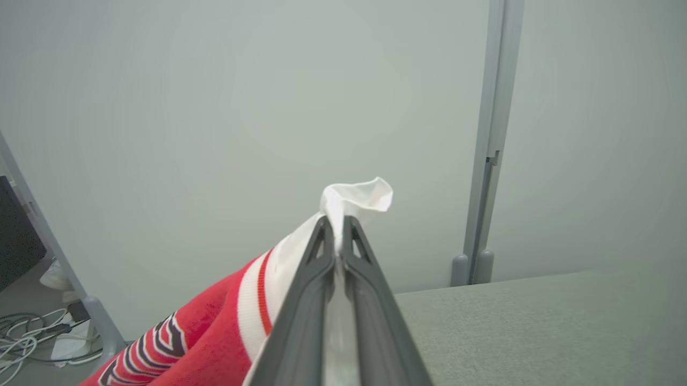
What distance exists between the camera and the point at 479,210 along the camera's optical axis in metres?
0.64

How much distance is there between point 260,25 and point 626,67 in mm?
747

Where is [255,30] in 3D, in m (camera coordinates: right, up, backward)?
(-0.156, 0.311, -0.458)

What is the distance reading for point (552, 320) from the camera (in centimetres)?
32.3

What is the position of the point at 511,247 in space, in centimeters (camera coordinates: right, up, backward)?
(44.2, -11.1, -68.5)

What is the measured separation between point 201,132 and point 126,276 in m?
0.42

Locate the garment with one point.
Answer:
[214,321]

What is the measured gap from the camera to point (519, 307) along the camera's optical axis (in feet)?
1.16

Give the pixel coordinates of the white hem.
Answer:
(357, 193)

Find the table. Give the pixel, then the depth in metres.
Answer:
[537, 321], 0.323 metres

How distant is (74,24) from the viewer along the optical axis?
1.403 ft

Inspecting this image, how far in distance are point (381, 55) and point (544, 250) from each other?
25.41 inches

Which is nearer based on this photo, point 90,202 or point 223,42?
point 223,42

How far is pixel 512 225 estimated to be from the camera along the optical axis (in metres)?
0.66

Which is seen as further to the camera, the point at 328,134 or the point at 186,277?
the point at 186,277

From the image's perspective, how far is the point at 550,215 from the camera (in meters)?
0.65

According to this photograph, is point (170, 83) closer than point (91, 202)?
Yes

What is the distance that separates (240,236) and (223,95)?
11.97 inches

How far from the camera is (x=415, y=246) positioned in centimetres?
65.2

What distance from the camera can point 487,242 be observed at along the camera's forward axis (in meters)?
0.68
